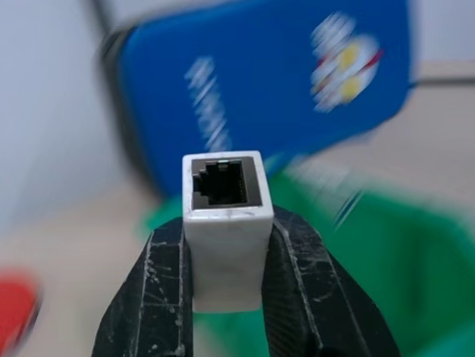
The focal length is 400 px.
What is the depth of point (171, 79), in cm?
36.1
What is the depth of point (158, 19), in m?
0.346
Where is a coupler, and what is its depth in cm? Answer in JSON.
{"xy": [227, 223], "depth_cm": 7.9}
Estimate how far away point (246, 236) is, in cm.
8.1
